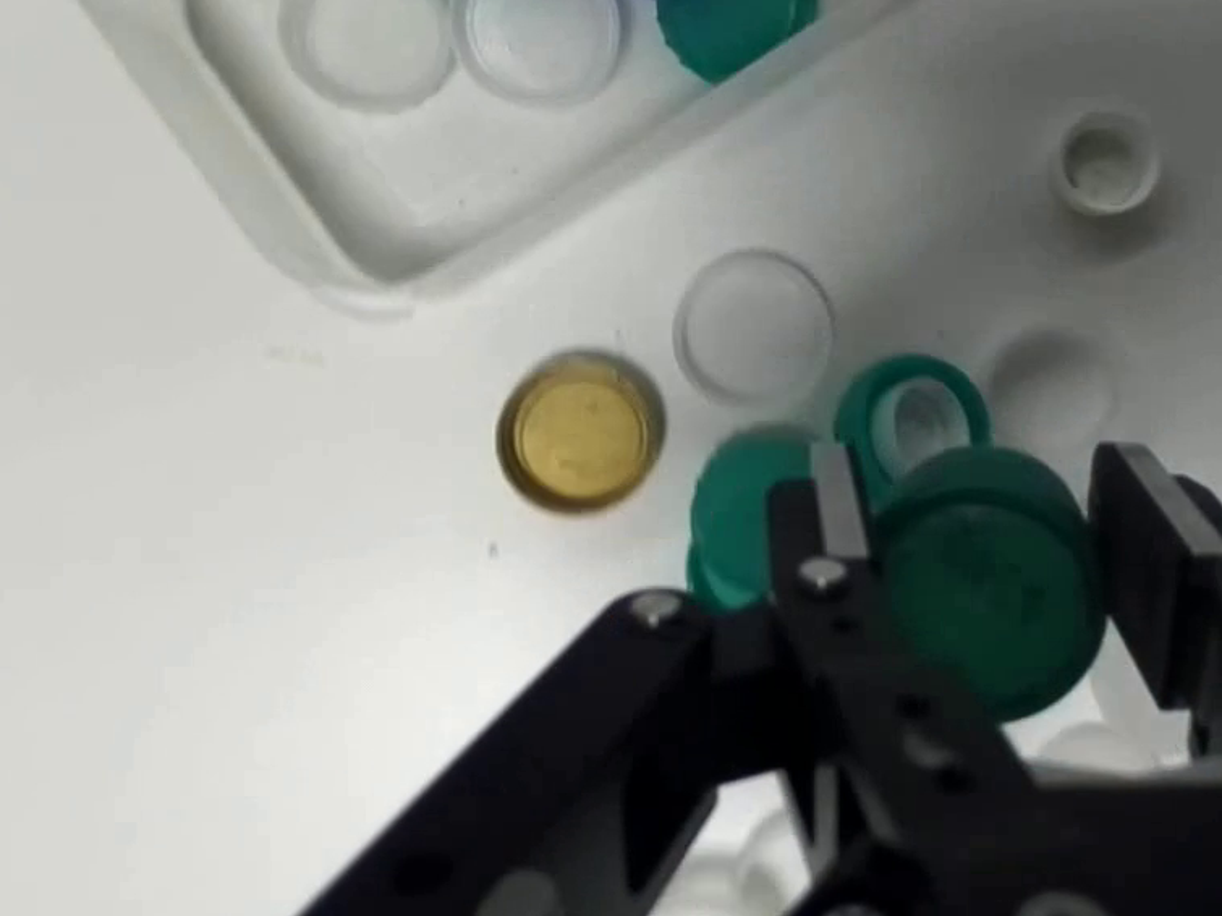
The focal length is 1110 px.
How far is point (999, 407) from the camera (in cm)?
29.7
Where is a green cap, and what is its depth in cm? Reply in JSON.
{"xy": [991, 588], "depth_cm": 15.6}
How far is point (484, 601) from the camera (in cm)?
28.5
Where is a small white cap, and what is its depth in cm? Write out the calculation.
Position in the image: (1106, 162)
Edge pixels: (1107, 112), (1107, 217)
Size in pixels = 217 − 112 = 105 px
Actual size ≈ 2.9 cm
Depth = focal length × actual size / size in pixels = 1110 × 2.9 / 105 = 30.7 cm
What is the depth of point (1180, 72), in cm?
30.3
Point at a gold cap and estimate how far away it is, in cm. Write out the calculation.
Position in the image: (580, 436)
Edge pixels: (499, 432), (664, 432)
Size in pixels = 664 − 499 = 165 px
Actual size ≈ 4.2 cm
Depth = focal length × actual size / size in pixels = 1110 × 4.2 / 165 = 28.3 cm
